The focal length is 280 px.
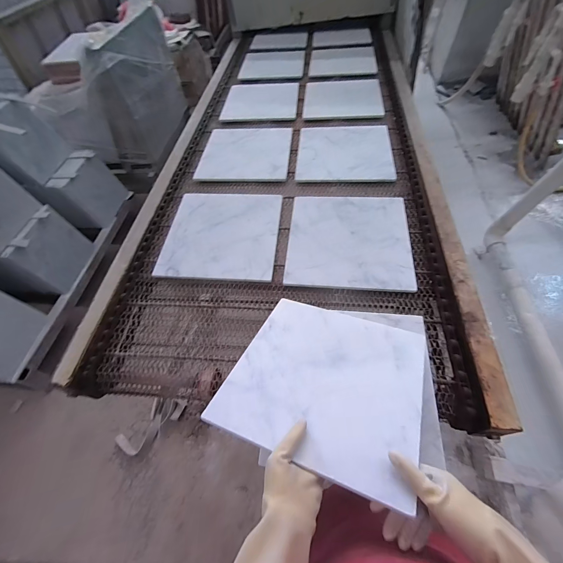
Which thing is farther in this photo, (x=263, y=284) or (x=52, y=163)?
(x=52, y=163)

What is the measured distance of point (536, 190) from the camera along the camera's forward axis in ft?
4.251

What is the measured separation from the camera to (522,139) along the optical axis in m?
1.661

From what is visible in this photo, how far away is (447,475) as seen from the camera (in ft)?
1.141

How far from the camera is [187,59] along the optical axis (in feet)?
7.168

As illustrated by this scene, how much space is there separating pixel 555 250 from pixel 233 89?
1749 mm

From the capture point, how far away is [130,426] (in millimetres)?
1184

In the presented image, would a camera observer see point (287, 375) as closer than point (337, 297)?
Yes

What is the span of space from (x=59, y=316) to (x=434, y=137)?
111.36 inches

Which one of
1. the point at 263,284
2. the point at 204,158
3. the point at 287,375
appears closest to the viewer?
the point at 287,375

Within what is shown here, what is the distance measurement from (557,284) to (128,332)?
1849mm

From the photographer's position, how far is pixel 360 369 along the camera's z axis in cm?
48.7

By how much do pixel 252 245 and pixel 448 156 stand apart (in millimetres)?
2031

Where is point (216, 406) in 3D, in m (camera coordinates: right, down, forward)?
(-0.101, 0.195, 0.442)

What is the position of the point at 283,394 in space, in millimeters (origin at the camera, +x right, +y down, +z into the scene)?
(4, 182, 454)

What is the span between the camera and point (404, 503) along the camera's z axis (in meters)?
0.338

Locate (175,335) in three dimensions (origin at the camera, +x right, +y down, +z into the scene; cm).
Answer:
(-23.6, 12.1, 63.0)

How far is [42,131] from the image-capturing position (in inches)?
54.12

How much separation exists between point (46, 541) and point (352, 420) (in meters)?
1.297

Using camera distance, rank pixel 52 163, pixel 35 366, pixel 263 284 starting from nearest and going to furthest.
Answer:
pixel 263 284 < pixel 35 366 < pixel 52 163

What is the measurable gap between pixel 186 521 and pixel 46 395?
821 mm

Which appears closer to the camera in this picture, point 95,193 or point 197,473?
point 197,473

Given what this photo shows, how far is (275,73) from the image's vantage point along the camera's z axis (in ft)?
4.237
